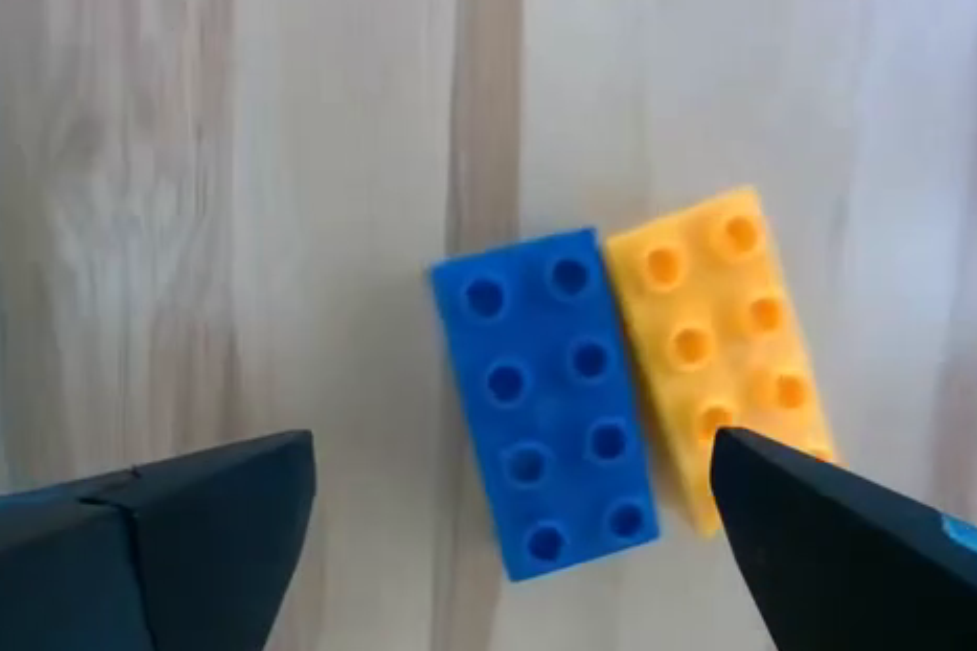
Input: Always grabbing the rightmost remaining item in view, which of the blue block at (542, 398) or the yellow block at (724, 348) gets picked second?
Output: the blue block
Input: Dragging the mouse pointer from the yellow block at (724, 348) to the blue block at (542, 398) in this image, which way would it move, right or left?
Output: left
